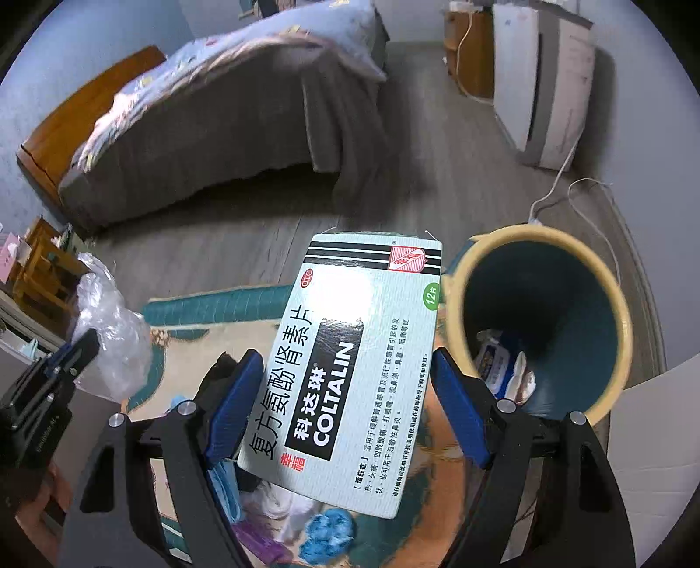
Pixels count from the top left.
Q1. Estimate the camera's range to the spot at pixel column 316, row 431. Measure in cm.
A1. 9.4 cm.

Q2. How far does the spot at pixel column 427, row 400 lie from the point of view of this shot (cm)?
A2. 24.4 cm.

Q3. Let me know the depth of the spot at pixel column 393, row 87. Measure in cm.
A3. 122.7 cm.

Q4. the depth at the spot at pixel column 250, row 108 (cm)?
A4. 54.0 cm.

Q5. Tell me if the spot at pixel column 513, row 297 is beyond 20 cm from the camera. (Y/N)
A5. Y.

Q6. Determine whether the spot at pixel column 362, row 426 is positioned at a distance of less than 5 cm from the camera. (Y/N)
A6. N.

